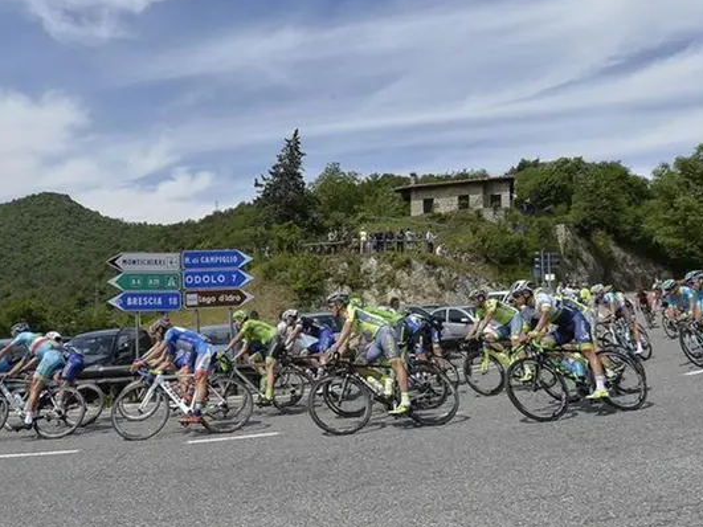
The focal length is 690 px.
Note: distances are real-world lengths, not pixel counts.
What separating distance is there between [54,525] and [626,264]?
64.4m

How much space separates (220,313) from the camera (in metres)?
39.1

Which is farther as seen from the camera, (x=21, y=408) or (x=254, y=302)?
(x=254, y=302)

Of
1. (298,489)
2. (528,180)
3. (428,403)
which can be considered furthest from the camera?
(528,180)

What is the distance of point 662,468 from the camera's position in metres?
6.40

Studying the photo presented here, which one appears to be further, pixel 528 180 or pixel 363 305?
pixel 528 180

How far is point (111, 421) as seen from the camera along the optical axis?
10125mm

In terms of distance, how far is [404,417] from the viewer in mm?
9591

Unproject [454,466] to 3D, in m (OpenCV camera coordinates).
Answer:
(1.01, 1.99, 6.82)

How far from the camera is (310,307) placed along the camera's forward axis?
129ft

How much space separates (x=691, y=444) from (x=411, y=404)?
132 inches

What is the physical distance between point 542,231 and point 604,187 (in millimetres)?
15844

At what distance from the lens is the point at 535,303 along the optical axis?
9851 mm

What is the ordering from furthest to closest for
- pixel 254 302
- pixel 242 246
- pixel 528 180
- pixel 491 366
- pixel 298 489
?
pixel 528 180
pixel 242 246
pixel 254 302
pixel 491 366
pixel 298 489

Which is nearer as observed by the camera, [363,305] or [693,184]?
[363,305]

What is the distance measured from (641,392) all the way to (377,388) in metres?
3.46

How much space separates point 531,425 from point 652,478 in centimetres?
266

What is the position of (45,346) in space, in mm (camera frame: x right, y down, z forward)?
(-4668, 1261, 10232)

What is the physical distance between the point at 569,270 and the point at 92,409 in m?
50.1

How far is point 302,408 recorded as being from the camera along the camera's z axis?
11449 mm

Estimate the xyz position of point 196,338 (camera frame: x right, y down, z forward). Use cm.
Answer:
(-229, 110, 1004)

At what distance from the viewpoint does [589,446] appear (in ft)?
24.2

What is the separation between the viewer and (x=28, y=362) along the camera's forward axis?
412 inches
